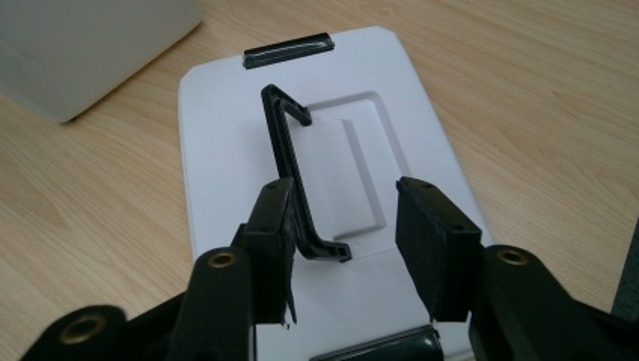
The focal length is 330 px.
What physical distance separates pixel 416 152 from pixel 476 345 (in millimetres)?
158

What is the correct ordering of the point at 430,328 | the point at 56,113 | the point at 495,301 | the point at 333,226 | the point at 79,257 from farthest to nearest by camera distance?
the point at 56,113
the point at 79,257
the point at 333,226
the point at 430,328
the point at 495,301

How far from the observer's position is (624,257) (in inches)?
8.18

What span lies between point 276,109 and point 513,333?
15.7cm

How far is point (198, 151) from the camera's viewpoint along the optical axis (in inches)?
8.80

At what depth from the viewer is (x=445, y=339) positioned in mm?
175

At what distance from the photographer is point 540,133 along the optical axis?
0.243 metres

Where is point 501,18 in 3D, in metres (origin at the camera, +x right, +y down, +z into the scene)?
(0.161, -0.143, 0.287)

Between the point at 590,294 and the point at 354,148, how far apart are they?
0.172 meters

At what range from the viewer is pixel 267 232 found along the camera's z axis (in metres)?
0.073

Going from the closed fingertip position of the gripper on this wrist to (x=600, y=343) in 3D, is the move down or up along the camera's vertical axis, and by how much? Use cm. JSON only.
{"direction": "down", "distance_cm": 1.7}

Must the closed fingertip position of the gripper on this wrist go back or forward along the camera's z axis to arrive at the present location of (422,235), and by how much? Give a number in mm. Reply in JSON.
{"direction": "back", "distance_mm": 30}

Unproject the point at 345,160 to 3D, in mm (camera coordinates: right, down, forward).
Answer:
(18, -13, 219)

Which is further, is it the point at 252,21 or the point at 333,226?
the point at 252,21

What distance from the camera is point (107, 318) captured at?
56mm

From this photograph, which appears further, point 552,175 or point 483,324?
point 552,175

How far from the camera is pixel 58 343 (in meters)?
0.051

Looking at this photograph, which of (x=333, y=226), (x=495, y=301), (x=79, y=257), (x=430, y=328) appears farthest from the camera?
(x=79, y=257)

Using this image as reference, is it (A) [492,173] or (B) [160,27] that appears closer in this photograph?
(A) [492,173]

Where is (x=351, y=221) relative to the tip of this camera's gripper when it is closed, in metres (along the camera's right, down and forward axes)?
(0.011, 0.019, 0.090)

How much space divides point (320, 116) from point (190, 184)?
3.93 inches

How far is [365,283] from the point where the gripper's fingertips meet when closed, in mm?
93

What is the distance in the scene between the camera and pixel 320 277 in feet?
0.620

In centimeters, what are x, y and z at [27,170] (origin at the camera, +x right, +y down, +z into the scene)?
(-22.4, -0.7, 25.0)

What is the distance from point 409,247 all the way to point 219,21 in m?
0.290

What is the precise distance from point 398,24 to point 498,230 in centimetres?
19.2

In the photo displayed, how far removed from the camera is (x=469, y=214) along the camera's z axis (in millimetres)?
198
